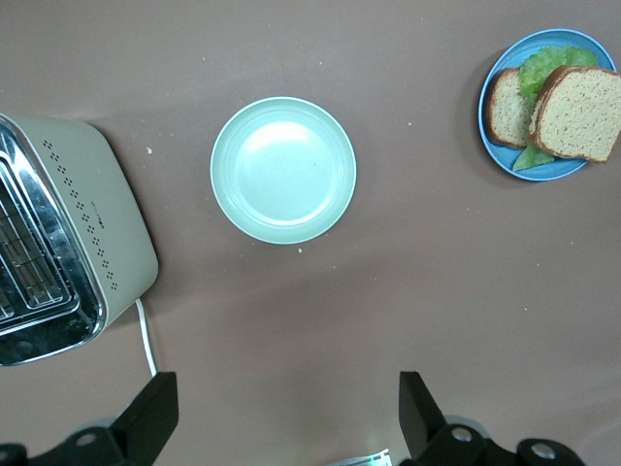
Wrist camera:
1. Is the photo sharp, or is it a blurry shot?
Mostly sharp and clear
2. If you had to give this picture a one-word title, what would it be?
Sandwich
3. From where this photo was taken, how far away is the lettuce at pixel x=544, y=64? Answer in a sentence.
The camera depth at the lettuce at pixel x=544, y=64 is 48.8 cm.
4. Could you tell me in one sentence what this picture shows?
A robot gripper hovers over a grey-brown surface holding a toaster, an empty pale turquoise plate, and a blue plate with bread slices and lettuce.
